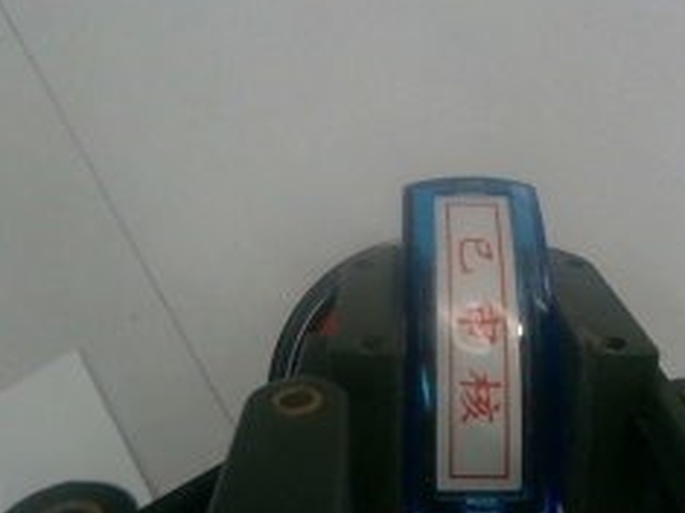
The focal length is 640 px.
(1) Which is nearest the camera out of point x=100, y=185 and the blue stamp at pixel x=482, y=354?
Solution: the blue stamp at pixel x=482, y=354
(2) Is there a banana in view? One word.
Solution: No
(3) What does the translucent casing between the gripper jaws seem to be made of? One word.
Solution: Plastic
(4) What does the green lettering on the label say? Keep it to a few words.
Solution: Lettering is red: 已审核
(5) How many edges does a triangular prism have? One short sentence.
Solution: A triangular prism has nine edges.
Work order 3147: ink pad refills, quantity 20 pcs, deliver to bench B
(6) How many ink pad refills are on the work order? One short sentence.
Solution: The work order lists 20 pcs of ink pad refills.
